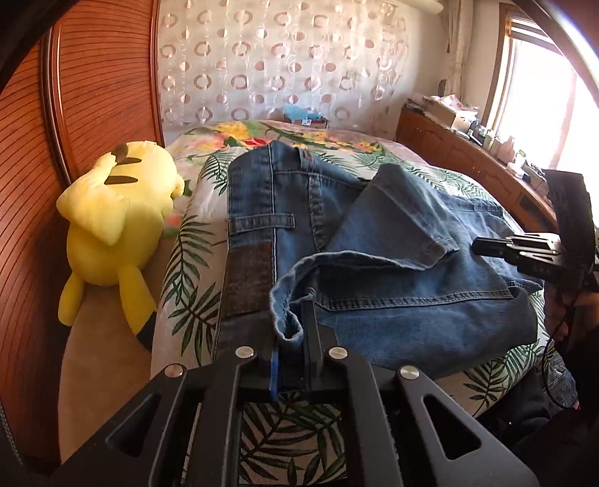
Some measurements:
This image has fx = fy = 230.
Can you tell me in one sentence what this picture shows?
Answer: A blue denim garment lies on a bed with leaf-patterned bedding, with a yellow plush toy to the left, a gripper in the foreground and a hand holding a black device on the right.
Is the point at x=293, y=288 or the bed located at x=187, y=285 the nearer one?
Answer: point at x=293, y=288
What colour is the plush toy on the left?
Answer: The plush toy is mostly yellow.
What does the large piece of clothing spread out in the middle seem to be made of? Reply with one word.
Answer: Denim
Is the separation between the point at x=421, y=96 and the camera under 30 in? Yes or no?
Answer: No.
